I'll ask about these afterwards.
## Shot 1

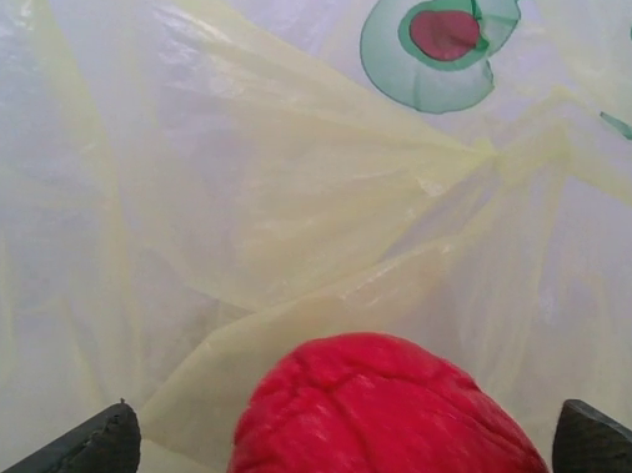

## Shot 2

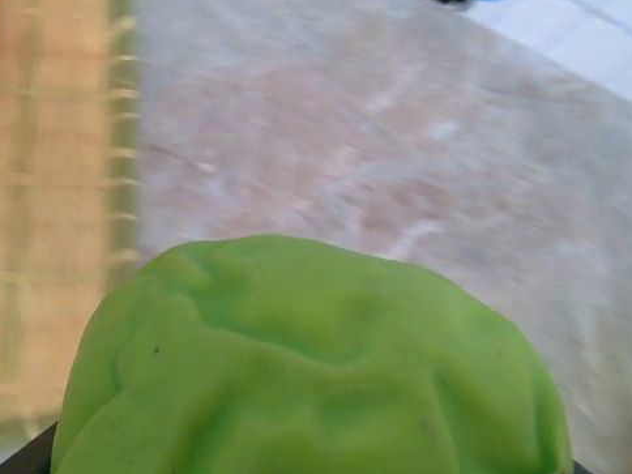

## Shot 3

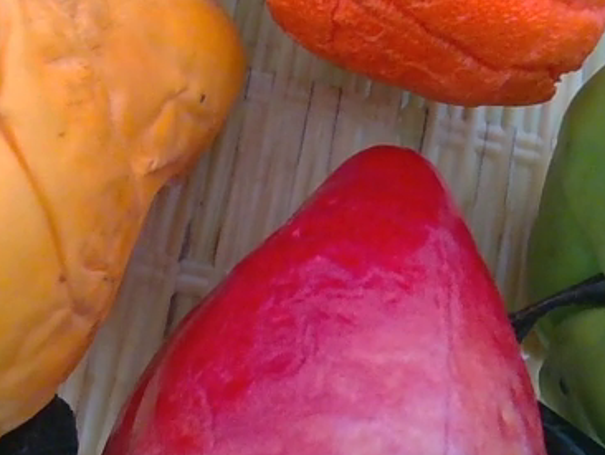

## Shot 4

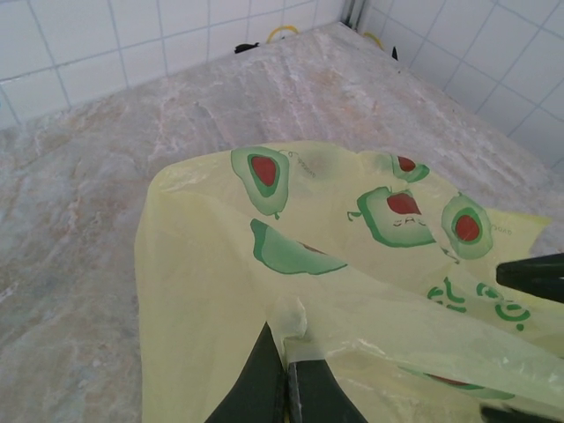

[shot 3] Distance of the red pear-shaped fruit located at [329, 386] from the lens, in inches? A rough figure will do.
3
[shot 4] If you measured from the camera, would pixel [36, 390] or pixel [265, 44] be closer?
pixel [36, 390]
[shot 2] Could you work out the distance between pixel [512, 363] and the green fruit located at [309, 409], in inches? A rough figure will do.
1
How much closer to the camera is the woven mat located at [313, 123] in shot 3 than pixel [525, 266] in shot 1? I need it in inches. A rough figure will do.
3
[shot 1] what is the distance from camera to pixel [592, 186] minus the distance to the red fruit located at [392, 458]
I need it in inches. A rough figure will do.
7
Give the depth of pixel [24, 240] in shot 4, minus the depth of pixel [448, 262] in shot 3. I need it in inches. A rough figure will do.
9
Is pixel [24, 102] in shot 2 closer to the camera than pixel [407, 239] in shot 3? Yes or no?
No.
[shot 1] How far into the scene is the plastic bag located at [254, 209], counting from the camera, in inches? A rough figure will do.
8
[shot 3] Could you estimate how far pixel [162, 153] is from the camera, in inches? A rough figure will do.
3
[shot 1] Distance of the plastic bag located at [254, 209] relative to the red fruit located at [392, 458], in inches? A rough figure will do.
5
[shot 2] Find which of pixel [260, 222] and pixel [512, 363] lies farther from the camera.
pixel [260, 222]
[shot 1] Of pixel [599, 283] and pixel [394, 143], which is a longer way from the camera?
pixel [394, 143]
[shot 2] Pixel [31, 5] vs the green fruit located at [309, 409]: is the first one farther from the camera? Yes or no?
Yes.
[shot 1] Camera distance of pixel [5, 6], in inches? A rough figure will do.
10
